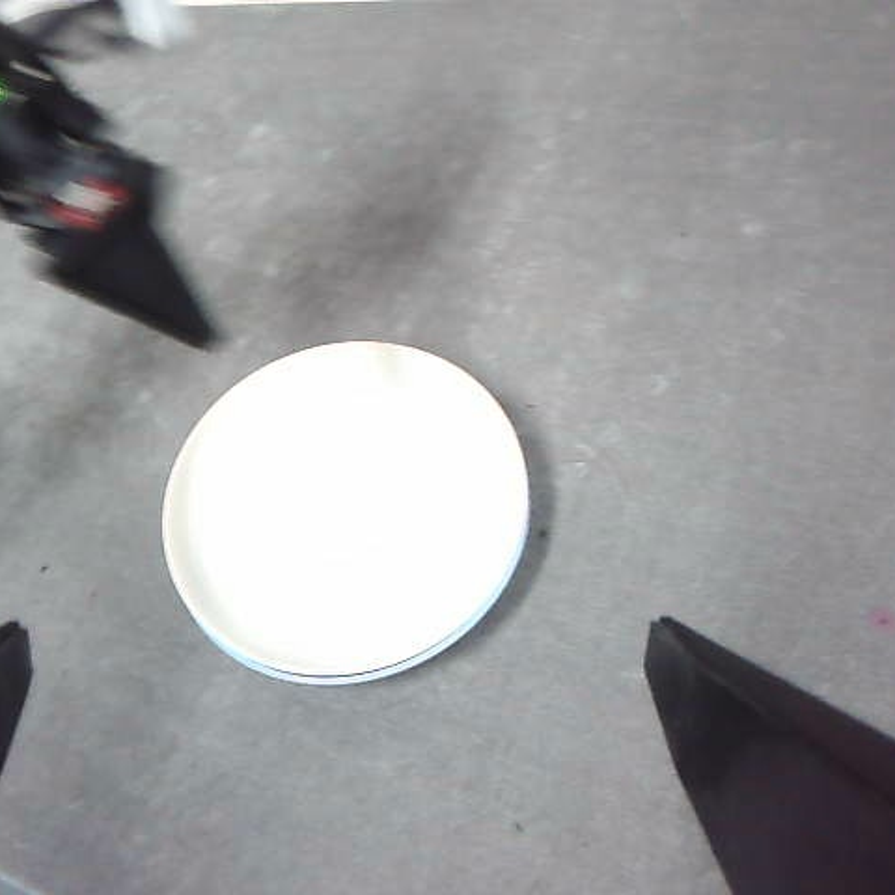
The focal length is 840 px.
**For the white plate @ 345,509, what's the left/right correction for the gripper in centimeters?**
right by 0.4 centimeters

**Depth of the white plate @ 345,509 from the viewer in centimeters?**
~48.3 centimeters

